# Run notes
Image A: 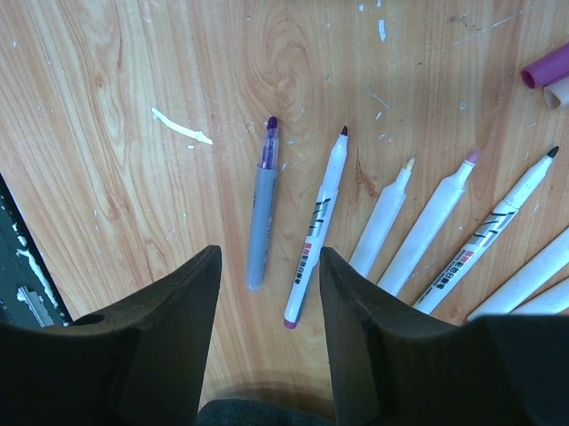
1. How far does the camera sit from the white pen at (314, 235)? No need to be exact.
Somewhere near 197mm.
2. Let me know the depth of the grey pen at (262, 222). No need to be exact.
It's about 195mm away.
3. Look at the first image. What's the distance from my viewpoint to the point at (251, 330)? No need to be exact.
It's about 244mm away.
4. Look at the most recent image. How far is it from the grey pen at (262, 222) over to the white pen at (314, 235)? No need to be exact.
30mm or so.
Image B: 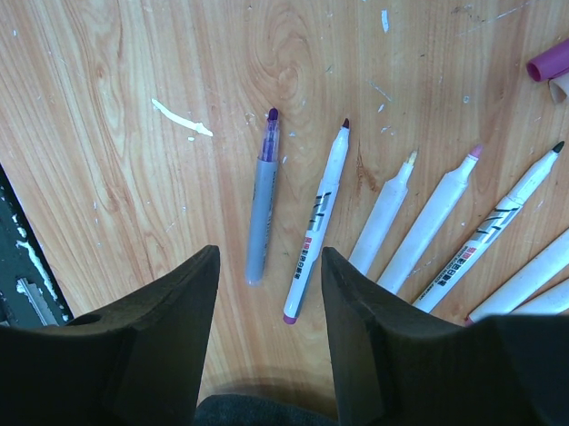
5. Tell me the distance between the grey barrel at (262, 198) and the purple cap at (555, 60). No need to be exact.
The distance is about 146mm.
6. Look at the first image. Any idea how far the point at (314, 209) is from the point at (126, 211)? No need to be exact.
It comes to 109mm.
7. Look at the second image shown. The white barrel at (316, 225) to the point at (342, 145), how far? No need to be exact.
Roughly 46mm in a straight line.
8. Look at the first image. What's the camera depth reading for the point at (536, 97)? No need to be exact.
About 167mm from the camera.
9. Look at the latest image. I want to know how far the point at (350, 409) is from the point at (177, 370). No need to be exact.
46mm
